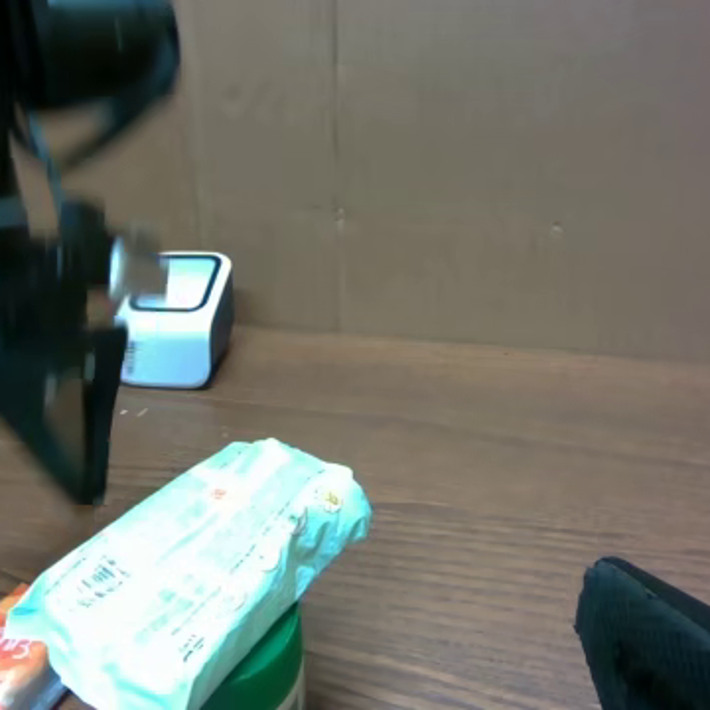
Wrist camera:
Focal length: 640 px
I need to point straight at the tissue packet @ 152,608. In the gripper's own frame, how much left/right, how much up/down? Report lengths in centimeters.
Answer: 4 to the left, 8 down
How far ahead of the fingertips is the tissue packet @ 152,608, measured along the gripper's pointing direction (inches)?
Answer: 3
